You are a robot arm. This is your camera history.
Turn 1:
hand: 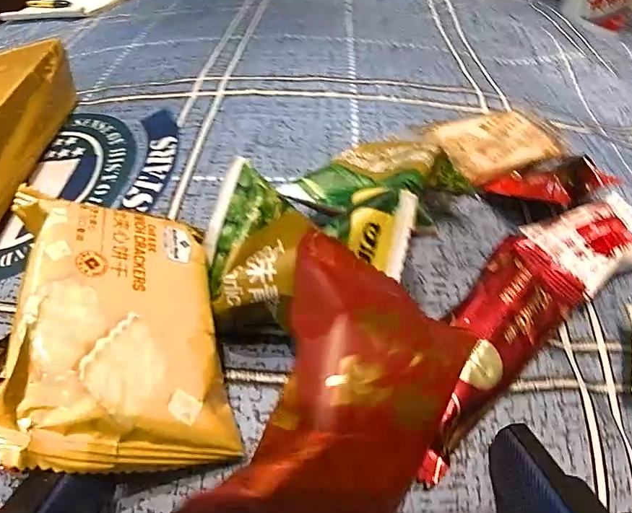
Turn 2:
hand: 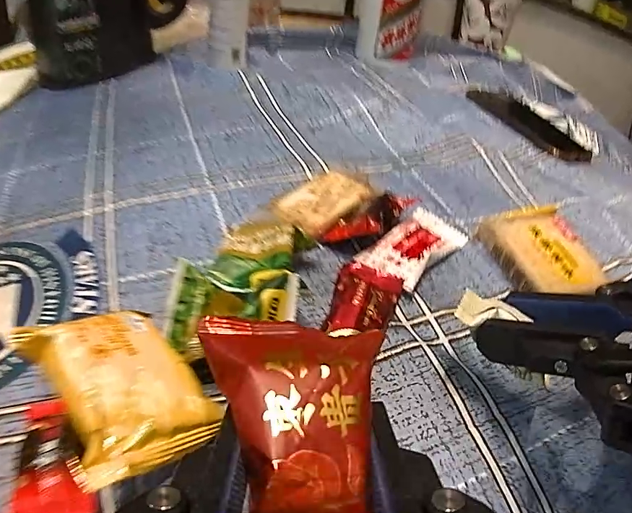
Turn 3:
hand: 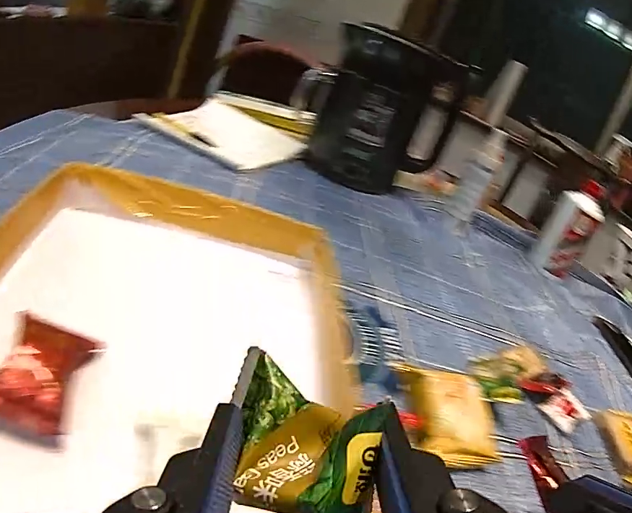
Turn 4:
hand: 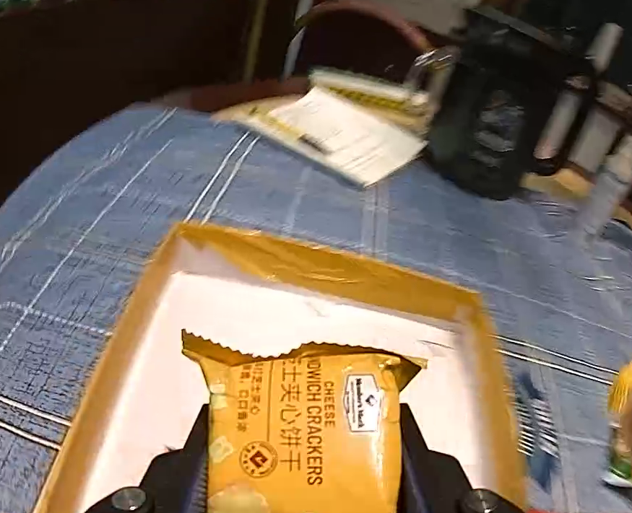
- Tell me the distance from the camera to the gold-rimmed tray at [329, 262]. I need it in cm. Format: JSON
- {"value_cm": 31.4}
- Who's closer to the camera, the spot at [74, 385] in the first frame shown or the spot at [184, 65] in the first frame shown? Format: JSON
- {"value": "spot at [74, 385] in the first frame shown"}
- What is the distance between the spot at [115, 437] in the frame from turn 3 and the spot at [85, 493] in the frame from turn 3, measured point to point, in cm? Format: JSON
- {"value_cm": 3.6}
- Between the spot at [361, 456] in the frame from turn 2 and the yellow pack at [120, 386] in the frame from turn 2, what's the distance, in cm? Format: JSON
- {"value_cm": 9.2}
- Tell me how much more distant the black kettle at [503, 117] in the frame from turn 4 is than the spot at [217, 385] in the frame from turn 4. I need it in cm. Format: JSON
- {"value_cm": 38.8}
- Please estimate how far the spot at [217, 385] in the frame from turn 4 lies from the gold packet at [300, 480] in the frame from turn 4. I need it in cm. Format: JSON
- {"value_cm": 3.1}
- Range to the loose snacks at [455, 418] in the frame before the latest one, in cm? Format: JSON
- {"value_cm": 26.0}
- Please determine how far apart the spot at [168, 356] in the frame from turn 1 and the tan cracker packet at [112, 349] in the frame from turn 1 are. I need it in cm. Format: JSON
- {"value_cm": 1.3}
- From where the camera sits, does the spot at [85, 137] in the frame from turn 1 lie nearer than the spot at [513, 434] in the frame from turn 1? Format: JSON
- {"value": false}
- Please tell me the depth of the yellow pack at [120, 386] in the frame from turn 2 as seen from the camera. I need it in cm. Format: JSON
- {"value_cm": 14.0}
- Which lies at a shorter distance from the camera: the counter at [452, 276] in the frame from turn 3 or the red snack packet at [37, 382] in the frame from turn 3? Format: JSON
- {"value": "red snack packet"}
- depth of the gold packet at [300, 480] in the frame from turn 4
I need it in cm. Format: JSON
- {"value_cm": 8.5}
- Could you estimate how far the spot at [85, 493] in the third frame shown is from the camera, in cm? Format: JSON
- {"value_cm": 15.9}
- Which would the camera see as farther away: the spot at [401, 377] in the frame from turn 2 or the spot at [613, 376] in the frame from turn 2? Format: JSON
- {"value": "spot at [401, 377] in the frame from turn 2"}
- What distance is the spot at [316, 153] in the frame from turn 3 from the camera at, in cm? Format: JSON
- {"value_cm": 64.5}
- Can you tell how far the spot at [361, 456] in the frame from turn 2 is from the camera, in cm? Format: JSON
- {"value_cm": 9.3}
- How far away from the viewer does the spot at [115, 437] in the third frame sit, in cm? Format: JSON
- {"value_cm": 19.1}
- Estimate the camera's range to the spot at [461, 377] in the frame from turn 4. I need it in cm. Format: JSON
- {"value_cm": 29.9}
